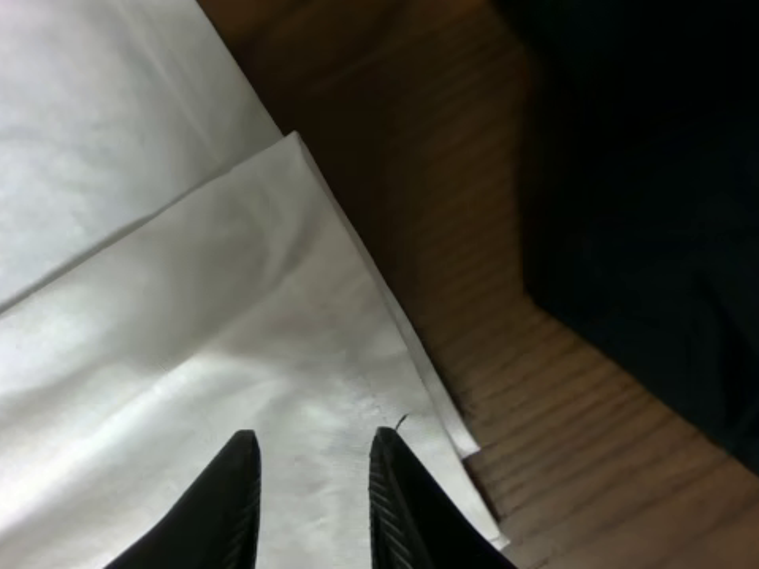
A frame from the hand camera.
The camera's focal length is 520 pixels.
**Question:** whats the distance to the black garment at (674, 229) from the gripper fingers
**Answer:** 9.1 centimeters.

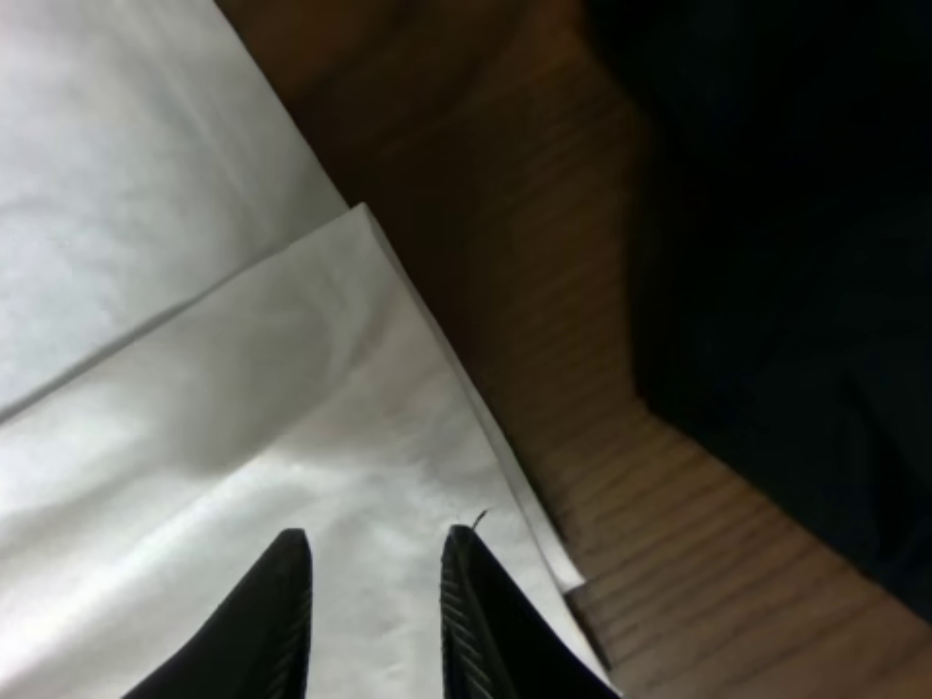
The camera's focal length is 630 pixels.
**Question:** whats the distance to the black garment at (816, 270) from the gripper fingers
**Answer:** 9.0 centimeters.

